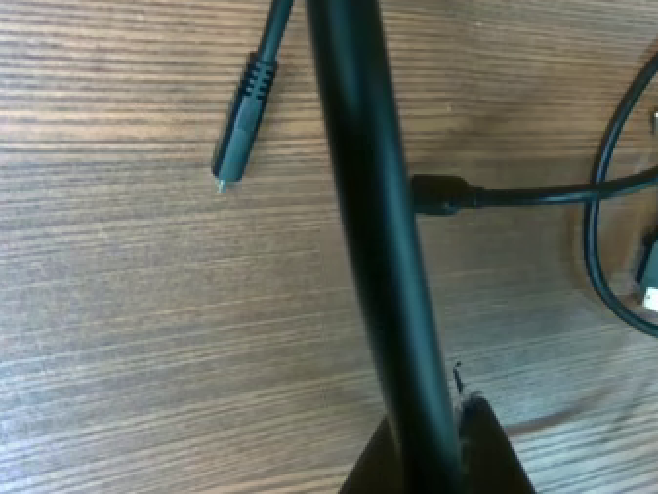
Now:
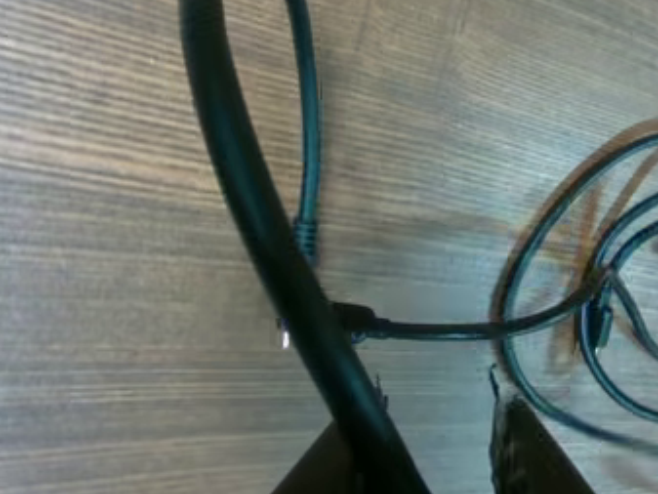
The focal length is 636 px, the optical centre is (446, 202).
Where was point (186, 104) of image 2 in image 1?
[186, 54]
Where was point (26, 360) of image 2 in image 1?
[95, 336]
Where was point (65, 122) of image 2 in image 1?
[71, 96]
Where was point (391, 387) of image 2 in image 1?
[465, 309]
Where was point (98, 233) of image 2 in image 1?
[132, 201]
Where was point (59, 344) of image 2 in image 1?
[122, 316]
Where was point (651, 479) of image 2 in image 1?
out of view
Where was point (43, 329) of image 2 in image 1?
[104, 304]
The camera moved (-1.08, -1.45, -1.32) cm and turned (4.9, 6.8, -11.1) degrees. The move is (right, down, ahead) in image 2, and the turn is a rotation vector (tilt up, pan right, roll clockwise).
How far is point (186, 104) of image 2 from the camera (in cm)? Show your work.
In image 1: (186, 54)
Lens distortion: small
Corrected for the turn = (186, 54) rotated by (-4.9, -6.8, 11.1) degrees = (130, 48)
Disparity in x = 130 − 186 = -56 px
Pixels from centre = 130 − 446 = -316 px
Depth = (focal length × move right − pixels from centre × move ahead) / disparity = (636 × (-1.08) − (-316) × (-1.32)) / (-56) = (-686.88 − 417.12) / (-56) = -1104 / (-56) = 19.7 cm
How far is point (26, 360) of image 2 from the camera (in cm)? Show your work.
In image 1: (95, 336)
Lens distortion: small
Corrected for the turn = (95, 336) rotated by (-4.9, -6.8, 11.1) degrees = (-46, 321)
Disparity in x = -46 − 26 = -72 px
Pixels from centre = -46 − 446 = -492 px
Depth = (focal length × move right − pixels from centre × move ahead) / disparity = (636 × (-1.08) − (-492) × (-1.32)) / (-72) = (-686.88 − 649.44) / (-72) = -1336.32 / (-72) = 18.6 cm
